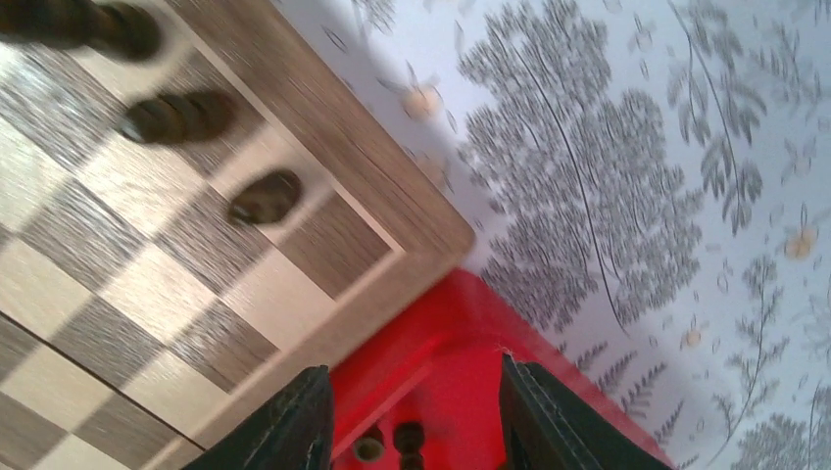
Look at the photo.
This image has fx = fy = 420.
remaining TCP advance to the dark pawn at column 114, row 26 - 2 inches
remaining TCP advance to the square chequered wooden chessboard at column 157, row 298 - 2 inches
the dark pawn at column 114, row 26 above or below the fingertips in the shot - above
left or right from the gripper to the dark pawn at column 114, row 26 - left
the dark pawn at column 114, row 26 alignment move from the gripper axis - 3 inches left and 3 inches up
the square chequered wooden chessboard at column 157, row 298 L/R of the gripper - left
